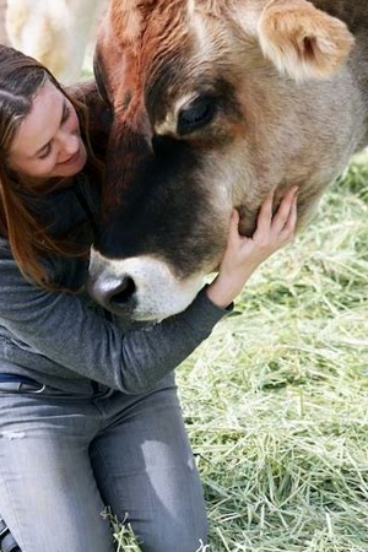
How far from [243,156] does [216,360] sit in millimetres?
1528

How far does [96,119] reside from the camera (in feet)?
11.9

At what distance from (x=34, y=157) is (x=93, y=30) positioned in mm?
2515

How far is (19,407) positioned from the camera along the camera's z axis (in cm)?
366

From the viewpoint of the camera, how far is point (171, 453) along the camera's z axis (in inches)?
148

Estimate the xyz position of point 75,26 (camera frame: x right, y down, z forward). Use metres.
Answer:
(-0.45, -1.03, 5.50)

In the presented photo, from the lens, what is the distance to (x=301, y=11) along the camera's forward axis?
9.98 feet

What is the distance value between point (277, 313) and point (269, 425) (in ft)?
3.08

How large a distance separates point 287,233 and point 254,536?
2.86ft

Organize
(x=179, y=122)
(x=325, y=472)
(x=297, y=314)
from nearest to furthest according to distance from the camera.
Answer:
1. (x=179, y=122)
2. (x=325, y=472)
3. (x=297, y=314)

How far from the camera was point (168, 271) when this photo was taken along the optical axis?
334 centimetres

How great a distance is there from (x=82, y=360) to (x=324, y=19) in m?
1.09

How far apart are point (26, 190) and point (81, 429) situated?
694mm

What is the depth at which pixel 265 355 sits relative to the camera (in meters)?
4.75

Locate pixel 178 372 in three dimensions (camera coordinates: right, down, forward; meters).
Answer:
(-0.02, 0.34, 4.69)

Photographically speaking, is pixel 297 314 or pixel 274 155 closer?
pixel 274 155

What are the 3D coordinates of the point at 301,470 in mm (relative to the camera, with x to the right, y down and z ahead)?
(350, 581, 4010)

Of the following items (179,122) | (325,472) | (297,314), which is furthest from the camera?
(297,314)

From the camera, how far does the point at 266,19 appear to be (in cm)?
305

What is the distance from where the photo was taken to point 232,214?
134 inches

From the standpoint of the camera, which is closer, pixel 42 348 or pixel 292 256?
pixel 42 348

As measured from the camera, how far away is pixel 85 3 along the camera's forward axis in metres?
5.49

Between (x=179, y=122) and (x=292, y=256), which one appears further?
(x=292, y=256)
